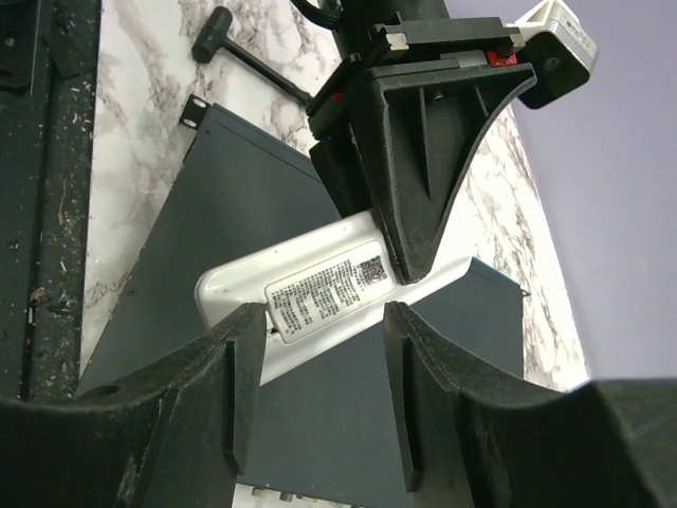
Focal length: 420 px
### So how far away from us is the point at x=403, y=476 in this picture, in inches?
14.1 in or so.

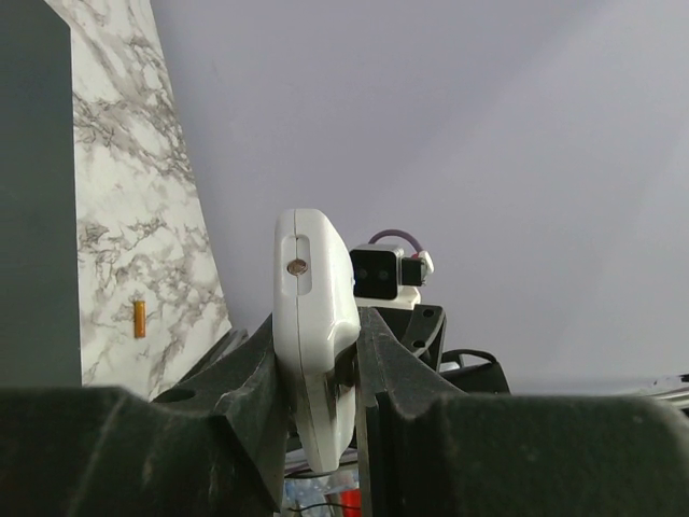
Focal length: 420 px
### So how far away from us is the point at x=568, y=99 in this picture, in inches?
28.6 in or so.

